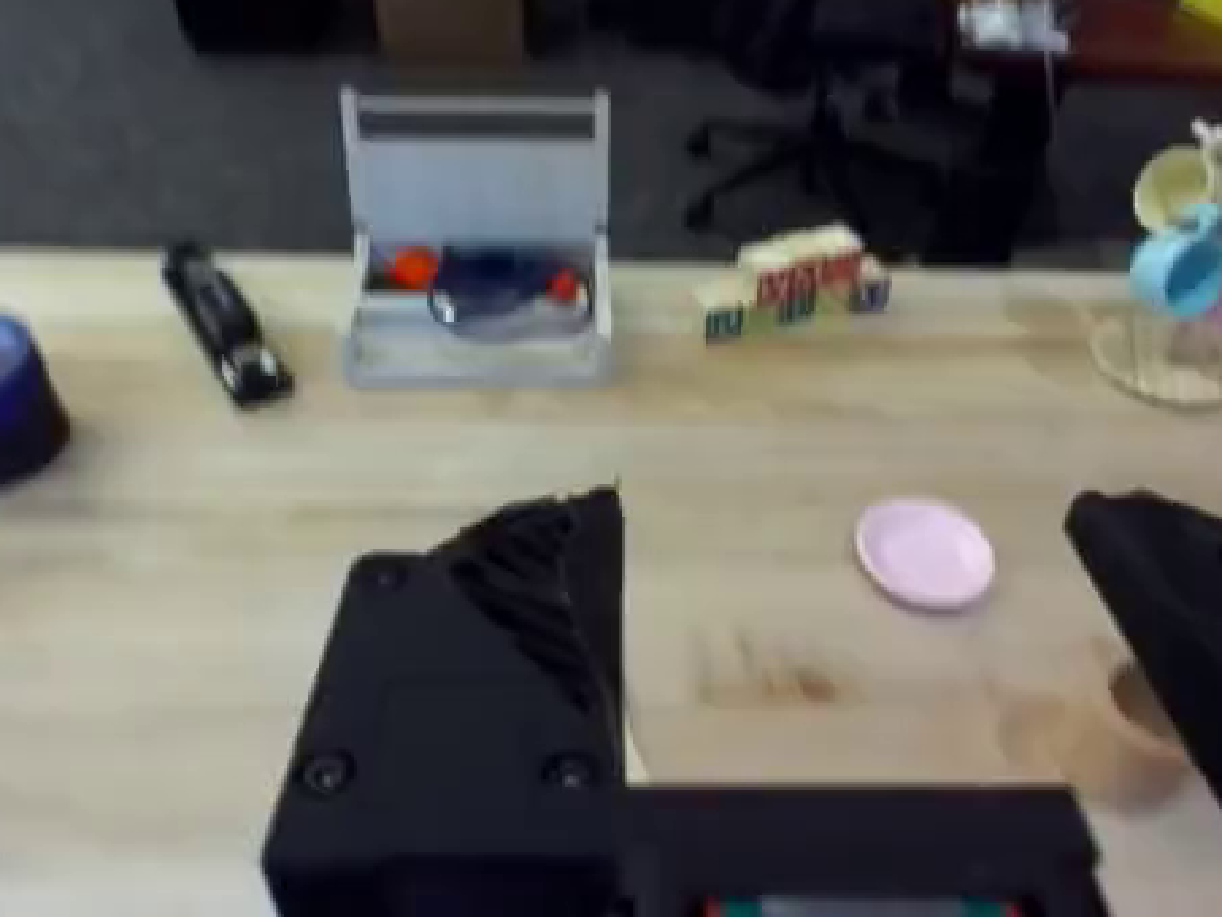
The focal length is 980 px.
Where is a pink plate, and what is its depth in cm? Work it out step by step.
Position in the image: (928, 553)
Edge pixels: (858, 554), (993, 554)
Apparent size = 993 - 858 = 135 px
Real size ≈ 7.9 cm
Depth = focal length * real size / apparent size = 980 * 7.9 / 135 = 57.3 cm
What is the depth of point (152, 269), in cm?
75.9
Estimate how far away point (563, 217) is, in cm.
71.8
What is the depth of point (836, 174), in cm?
242.2
